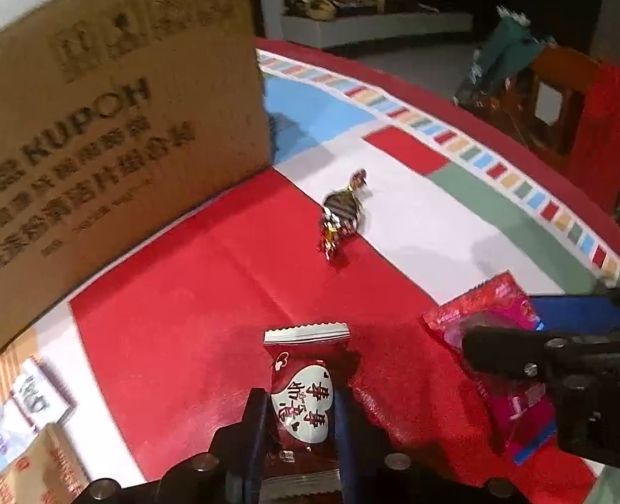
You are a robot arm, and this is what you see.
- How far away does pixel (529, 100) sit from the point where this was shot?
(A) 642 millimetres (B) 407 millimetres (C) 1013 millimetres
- (B)
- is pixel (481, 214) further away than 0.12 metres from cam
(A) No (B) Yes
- (B)
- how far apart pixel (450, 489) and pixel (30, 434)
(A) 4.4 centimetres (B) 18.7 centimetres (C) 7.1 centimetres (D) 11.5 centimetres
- (B)
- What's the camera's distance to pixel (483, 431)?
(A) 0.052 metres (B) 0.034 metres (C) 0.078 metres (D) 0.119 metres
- (D)
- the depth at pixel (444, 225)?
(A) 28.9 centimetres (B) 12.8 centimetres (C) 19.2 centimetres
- (C)
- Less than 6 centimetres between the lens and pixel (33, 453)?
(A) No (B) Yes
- (A)
